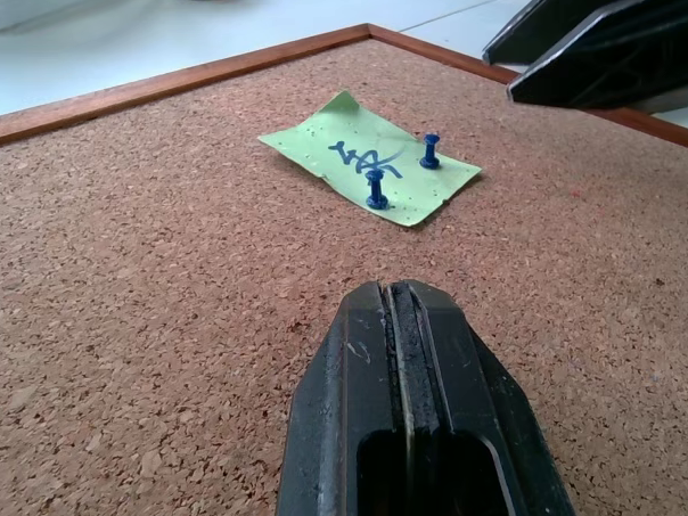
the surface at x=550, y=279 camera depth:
134 mm
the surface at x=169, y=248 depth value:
132 mm
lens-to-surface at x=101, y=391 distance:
97 mm
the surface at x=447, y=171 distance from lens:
175 mm
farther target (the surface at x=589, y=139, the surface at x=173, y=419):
the surface at x=589, y=139
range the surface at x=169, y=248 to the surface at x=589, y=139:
189 mm
